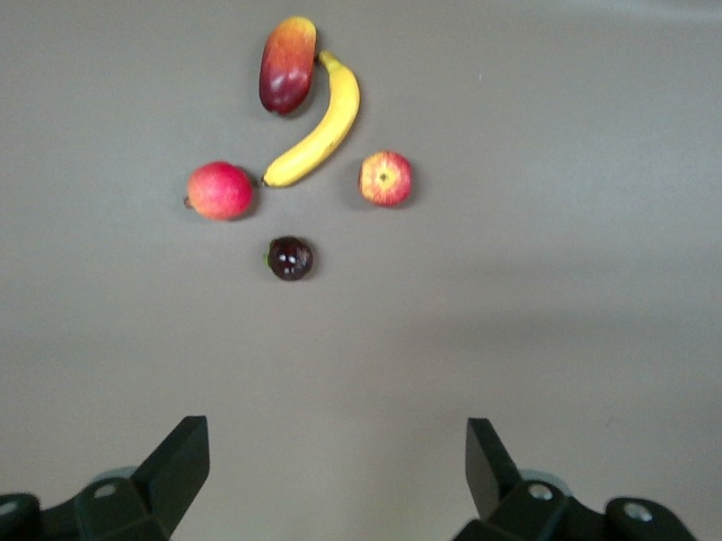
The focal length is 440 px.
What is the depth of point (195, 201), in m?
0.55
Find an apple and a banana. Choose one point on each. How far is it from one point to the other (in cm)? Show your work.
Apple: pixel (386, 178), depth ≈ 53.9 cm
Banana: pixel (322, 124), depth ≈ 55.8 cm
Offset in the image plane ≈ 11.0 cm
Depth offset = 55.8 − 53.9 = 1.9 cm
Distance = √(offset in the image plane² + depth offset²) = √(11.0² + 1.9²) = 11.2 cm
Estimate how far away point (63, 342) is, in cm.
63.5
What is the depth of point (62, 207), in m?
0.61
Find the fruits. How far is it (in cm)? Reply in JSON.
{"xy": [290, 259], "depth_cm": 56.6}
